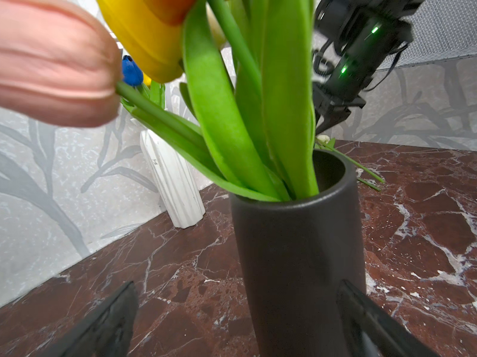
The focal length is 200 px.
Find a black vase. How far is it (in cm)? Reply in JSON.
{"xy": [299, 247], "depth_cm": 9.2}
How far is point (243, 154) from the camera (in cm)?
8.6
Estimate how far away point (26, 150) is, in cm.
40.1
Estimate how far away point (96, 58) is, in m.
0.059
